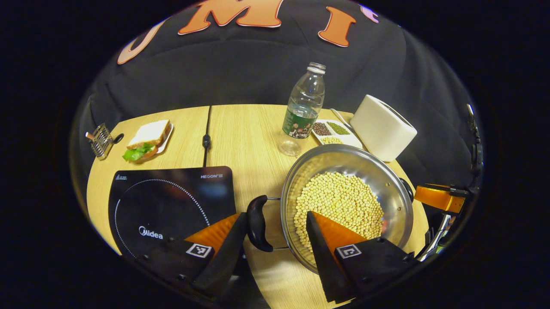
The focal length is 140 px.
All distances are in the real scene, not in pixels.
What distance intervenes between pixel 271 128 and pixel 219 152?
0.548 ft

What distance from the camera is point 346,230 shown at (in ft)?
0.305

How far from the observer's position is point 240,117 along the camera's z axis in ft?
1.340

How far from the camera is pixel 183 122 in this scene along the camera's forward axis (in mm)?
357

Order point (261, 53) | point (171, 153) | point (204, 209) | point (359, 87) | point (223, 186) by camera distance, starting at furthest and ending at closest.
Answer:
point (359, 87)
point (261, 53)
point (171, 153)
point (223, 186)
point (204, 209)

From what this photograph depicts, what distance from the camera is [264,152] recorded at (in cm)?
31.9

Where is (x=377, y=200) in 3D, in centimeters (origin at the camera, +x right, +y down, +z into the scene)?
(22.2, 11.1, 22.1)

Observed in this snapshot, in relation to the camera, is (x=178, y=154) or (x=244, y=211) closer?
(x=244, y=211)

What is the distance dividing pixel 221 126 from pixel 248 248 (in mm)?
343

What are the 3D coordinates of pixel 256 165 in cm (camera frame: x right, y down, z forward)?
(-3.8, 2.4, 28.8)

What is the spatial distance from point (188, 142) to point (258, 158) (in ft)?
0.623

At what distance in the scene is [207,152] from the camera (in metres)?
0.290

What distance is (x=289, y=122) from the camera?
257 mm

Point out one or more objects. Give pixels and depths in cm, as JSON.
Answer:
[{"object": "induction cooktop", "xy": [172, 201], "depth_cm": 14.7}, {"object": "pot", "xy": [343, 171], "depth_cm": 26.3}]

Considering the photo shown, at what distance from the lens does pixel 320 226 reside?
108mm

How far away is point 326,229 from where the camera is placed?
101mm

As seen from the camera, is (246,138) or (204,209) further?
(246,138)

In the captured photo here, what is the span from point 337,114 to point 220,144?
481mm
